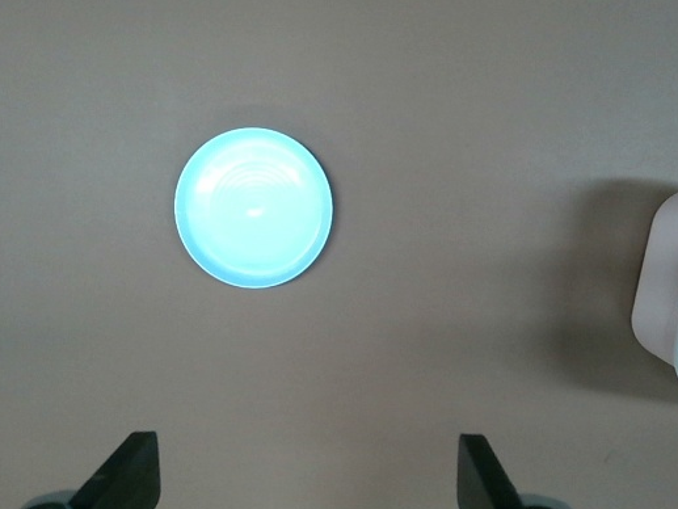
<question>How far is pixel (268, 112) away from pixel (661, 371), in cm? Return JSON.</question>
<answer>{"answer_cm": 56.9}</answer>
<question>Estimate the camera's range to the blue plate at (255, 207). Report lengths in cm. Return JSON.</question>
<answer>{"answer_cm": 60.4}</answer>
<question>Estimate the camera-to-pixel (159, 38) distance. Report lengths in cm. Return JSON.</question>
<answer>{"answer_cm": 59.8}</answer>
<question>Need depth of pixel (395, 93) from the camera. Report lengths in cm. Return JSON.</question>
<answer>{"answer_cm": 59.4}</answer>
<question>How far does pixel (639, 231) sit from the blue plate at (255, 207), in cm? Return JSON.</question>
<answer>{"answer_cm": 45.5}</answer>
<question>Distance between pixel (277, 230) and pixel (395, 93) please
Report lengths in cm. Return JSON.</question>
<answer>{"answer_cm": 21.0}</answer>
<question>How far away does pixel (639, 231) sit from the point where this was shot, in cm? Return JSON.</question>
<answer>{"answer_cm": 59.6}</answer>
